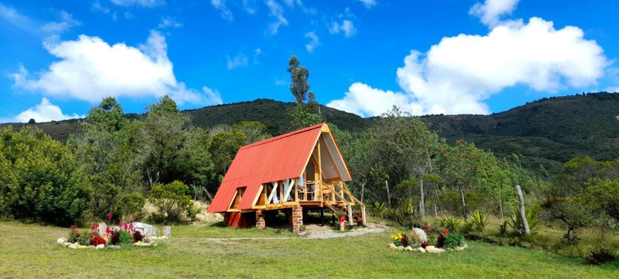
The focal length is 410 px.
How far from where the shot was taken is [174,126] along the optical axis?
112 ft

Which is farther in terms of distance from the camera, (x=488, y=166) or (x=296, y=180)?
(x=488, y=166)

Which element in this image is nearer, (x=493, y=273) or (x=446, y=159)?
(x=493, y=273)

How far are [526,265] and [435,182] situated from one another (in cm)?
1593

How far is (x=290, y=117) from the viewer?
4306cm

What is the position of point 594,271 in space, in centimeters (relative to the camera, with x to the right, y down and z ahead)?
(653, 301, 946)

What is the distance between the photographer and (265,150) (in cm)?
2486

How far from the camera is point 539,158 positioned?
209 ft

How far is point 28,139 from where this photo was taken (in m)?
23.4

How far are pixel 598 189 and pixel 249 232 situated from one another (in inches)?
577

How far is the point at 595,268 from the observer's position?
32.2 feet

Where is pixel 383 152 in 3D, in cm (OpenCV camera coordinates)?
(554, 99, 3078)

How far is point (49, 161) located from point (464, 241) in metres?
19.5

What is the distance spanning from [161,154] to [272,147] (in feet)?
45.6

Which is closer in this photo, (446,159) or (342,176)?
(342,176)

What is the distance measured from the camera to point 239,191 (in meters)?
23.7

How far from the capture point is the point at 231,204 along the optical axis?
2336 centimetres

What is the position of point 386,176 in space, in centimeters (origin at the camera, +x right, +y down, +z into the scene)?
(560, 269, 2995)

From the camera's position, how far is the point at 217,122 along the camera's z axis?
7294 cm

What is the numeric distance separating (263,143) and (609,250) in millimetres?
18604

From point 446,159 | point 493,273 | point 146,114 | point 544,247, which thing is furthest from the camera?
point 146,114

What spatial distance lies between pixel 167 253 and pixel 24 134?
59.8 ft

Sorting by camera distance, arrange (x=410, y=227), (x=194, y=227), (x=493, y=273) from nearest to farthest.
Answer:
(x=493, y=273), (x=410, y=227), (x=194, y=227)
